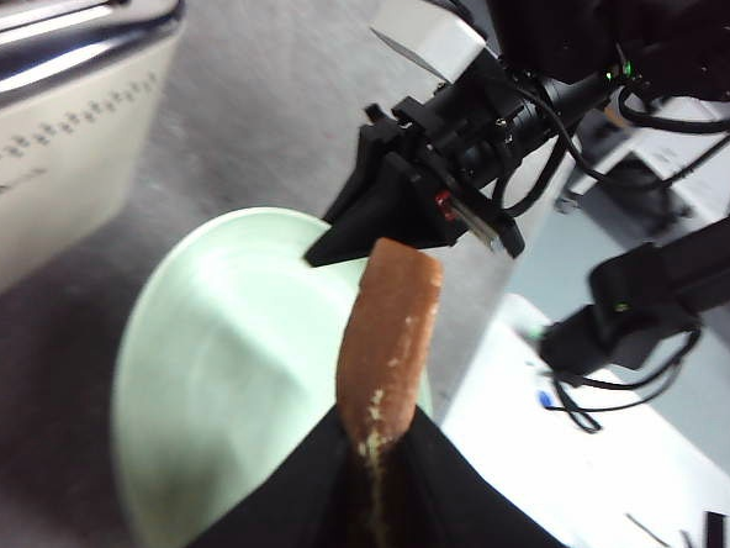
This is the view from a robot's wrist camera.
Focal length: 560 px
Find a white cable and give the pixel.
not in the image
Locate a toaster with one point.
x=46, y=141
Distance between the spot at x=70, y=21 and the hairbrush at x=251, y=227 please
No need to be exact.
no hairbrush in this image
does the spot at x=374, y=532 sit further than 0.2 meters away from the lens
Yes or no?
no
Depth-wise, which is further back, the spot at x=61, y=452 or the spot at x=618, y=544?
the spot at x=618, y=544
